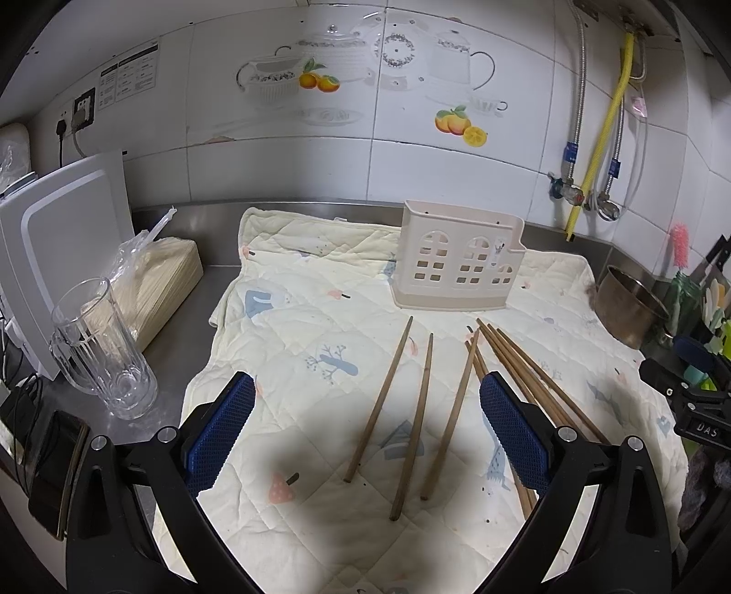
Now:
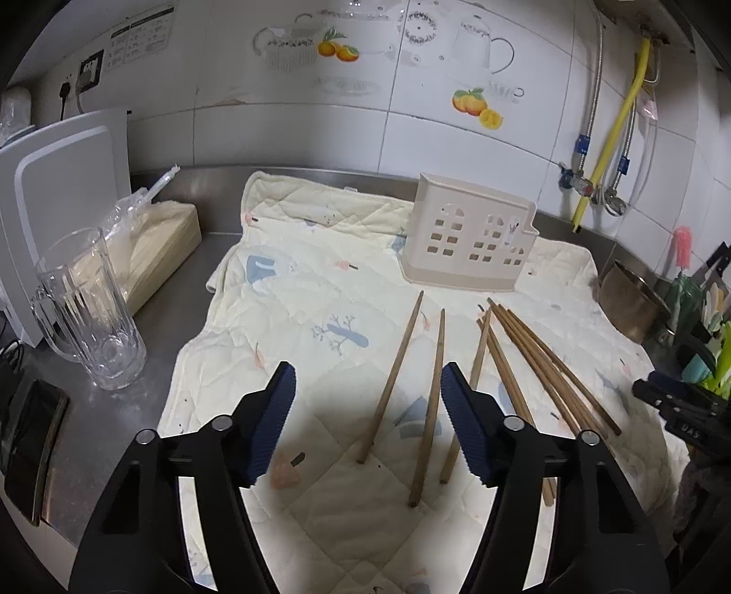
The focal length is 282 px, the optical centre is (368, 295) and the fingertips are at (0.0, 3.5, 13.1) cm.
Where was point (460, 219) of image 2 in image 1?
[444, 245]
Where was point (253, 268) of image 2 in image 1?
[251, 303]
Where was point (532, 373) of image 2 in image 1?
[518, 391]
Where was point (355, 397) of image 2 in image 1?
[344, 422]
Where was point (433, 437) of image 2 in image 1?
[415, 458]
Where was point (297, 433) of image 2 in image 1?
[291, 455]
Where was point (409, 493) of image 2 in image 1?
[391, 508]
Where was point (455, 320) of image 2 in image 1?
[443, 343]
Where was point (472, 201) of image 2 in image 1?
[455, 226]
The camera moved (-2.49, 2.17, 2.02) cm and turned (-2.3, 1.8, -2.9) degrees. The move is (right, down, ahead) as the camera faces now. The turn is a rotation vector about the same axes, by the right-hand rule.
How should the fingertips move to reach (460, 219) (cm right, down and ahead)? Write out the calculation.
Same point in image 1: (444, 245)
Lens distortion: too large to triangulate
Depth by eye ≈ 33.1 cm
Right of the camera ≈ 11.5 cm
Down from the camera ≈ -9.5 cm
Offset = (right, down, depth) − fingertips = (11.5, -9.5, 33.1) − (0.0, 3.5, 13.1) = (11.5, -13.0, 20.0) cm
Between the fingers? no
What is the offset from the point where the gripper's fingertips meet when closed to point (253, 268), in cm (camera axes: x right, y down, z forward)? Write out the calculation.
Same point in image 1: (251, 303)
Lens distortion: too large to triangulate
Depth by eye ≈ 33.2 cm
Right of the camera ≈ -14.4 cm
Down from the camera ≈ -3.4 cm
Offset = (right, down, depth) − fingertips = (-14.4, -3.4, 33.2) − (0.0, 3.5, 13.1) = (-14.4, -6.9, 20.1) cm
Between the fingers? no
